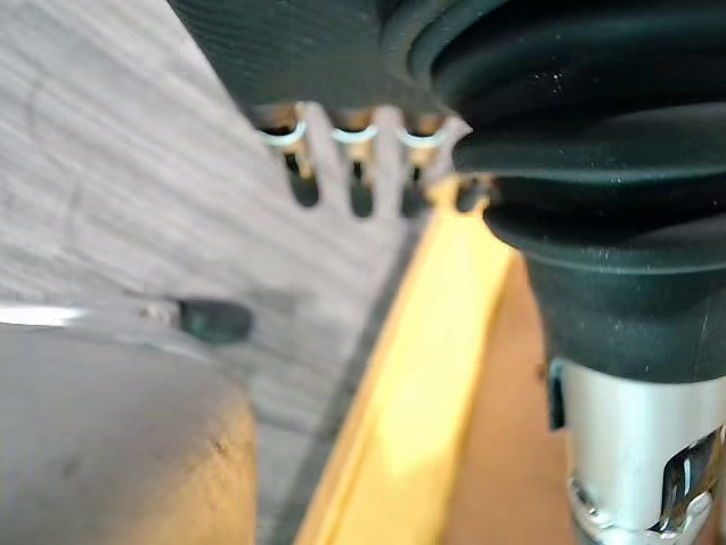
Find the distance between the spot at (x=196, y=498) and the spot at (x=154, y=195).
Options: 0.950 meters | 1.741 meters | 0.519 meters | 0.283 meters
0.519 meters

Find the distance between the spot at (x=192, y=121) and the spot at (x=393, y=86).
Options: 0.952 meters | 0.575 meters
0.575 meters

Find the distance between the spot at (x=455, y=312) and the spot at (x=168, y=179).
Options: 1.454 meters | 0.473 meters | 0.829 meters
0.473 meters

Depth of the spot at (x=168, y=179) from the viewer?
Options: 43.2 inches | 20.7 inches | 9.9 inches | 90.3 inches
20.7 inches

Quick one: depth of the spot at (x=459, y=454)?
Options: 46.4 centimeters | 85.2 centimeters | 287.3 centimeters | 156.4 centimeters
46.4 centimeters

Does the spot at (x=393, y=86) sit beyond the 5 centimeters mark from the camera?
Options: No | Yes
Yes

